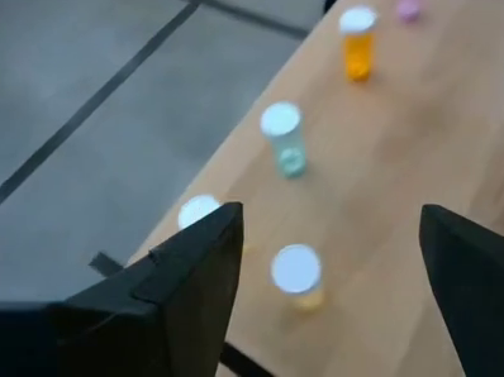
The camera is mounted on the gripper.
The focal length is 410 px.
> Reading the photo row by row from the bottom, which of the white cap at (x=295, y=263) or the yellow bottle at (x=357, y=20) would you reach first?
The white cap.
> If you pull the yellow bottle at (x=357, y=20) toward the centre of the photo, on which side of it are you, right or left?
Left.
